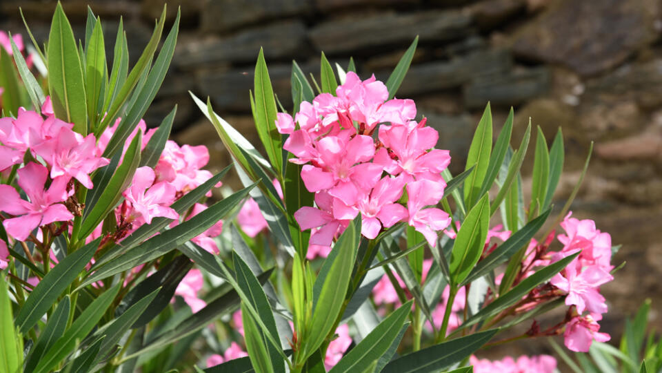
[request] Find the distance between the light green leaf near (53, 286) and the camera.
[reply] Roughly 60.7cm.
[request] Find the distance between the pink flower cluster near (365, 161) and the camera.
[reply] Roughly 64.4cm.
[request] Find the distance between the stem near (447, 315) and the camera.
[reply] Roughly 73.1cm.
